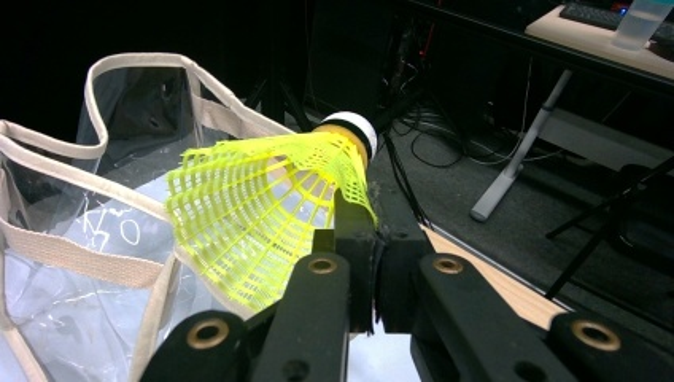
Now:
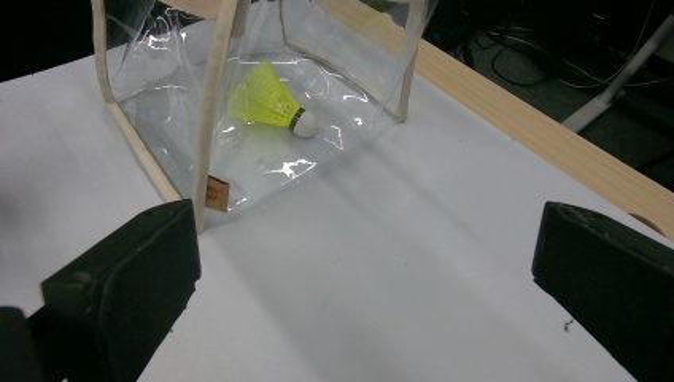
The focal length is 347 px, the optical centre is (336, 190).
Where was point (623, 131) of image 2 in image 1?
[530, 200]
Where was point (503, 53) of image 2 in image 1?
[419, 138]
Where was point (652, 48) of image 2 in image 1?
[535, 133]
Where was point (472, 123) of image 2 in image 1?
hidden
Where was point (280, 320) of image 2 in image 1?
out of view
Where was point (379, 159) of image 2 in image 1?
hidden
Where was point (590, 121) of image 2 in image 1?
[502, 195]
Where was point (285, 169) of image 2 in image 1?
out of view
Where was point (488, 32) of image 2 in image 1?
[403, 120]
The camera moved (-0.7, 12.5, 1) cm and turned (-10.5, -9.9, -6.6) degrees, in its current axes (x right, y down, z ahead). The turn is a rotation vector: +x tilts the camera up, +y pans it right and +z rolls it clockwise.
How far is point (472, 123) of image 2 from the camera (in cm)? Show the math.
In image 1: hidden, so can't triangulate
Estimated depth ≈ 38.6 cm
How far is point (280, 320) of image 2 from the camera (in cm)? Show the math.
In image 1: out of view, so can't triangulate
Estimated depth ≈ 25.1 cm
